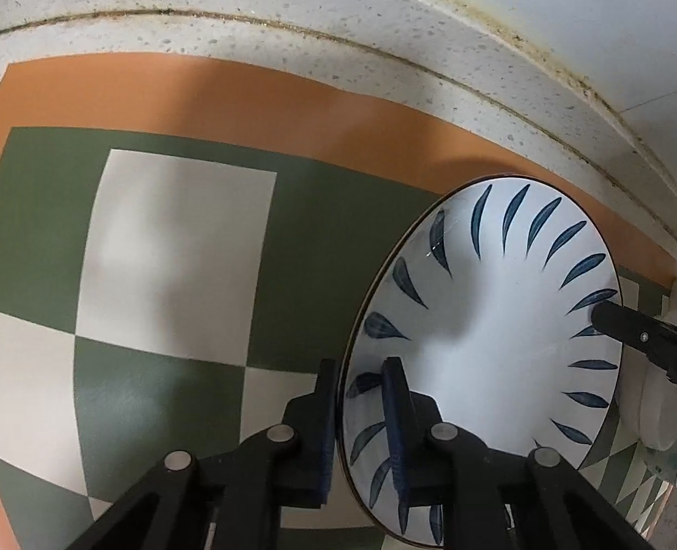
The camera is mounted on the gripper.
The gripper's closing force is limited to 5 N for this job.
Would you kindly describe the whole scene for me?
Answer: A white plate with dark blue leaf-shaped marks and a dark rim is tilted between black gripper fingers. Behind it is a green and white checkered mat with an orange border. A pale speckled surface with a dark line runs along the top, and part of another black gripper is at the right edge.
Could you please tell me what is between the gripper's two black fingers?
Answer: The rim of a plate is between the two black gripper fingers.
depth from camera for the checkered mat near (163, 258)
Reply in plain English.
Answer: It's about 12.5 centimeters away.
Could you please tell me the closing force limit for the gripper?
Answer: The closing force limit is 5 N.
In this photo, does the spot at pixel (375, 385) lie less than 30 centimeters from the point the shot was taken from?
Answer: yep
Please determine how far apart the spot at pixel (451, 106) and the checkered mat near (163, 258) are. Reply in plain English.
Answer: Estimated: 16.7 centimeters.
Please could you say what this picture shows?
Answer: The picture shows a black gripper at a white plate with blue marks, above a green and white checkered mat with an orange border.
